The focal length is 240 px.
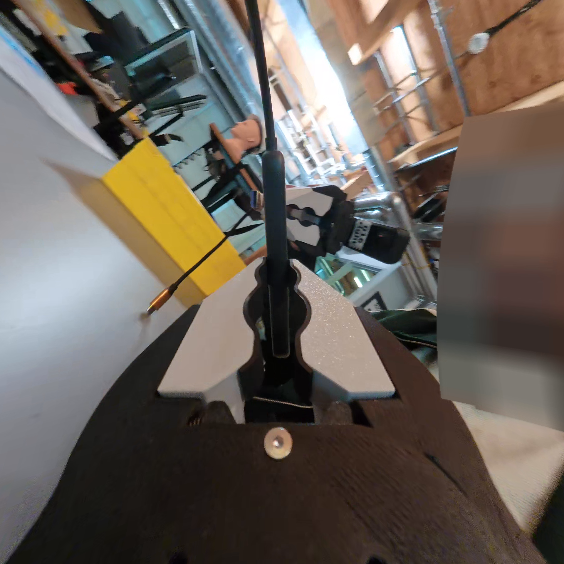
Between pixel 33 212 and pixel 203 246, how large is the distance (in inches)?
10.46

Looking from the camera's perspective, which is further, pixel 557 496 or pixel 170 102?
pixel 170 102

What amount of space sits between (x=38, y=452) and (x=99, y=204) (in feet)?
1.028

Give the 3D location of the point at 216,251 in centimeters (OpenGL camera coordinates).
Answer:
(-12.6, 5.9, -45.5)

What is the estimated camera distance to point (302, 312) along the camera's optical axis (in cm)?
10.3

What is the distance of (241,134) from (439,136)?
2206 millimetres

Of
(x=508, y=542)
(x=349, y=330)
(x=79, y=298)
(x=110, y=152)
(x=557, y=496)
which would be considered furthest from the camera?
(x=110, y=152)

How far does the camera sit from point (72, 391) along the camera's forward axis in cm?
11.9

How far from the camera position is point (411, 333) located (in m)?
0.371

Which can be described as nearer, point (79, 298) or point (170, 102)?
point (79, 298)

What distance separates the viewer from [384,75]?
2.747 metres

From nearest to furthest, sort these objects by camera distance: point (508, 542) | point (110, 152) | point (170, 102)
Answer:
point (508, 542) → point (110, 152) → point (170, 102)

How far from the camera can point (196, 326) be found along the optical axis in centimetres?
8.5

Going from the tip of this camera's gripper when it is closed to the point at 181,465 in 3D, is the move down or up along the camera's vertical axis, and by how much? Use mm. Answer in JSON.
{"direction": "down", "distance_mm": 51}

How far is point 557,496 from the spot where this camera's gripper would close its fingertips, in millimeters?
309

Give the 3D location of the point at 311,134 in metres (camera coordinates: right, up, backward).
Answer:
(0.588, 2.913, -4.669)

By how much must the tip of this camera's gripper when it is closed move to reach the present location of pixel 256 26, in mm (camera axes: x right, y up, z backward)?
(-10, 87, 59)

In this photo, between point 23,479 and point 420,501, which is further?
point 23,479

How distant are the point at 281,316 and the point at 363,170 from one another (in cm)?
388.4

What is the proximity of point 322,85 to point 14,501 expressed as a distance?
3.319 meters

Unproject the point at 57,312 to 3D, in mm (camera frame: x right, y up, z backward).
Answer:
(-135, -19, -143)

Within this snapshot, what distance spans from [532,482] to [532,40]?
2.942m

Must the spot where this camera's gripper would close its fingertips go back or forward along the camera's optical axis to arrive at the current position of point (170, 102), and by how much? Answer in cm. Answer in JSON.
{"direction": "forward", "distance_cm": 116.5}

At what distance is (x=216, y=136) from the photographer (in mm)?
1641

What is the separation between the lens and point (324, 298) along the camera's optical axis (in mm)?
99

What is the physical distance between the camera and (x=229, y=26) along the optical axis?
3.843 m

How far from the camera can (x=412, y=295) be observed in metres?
3.506
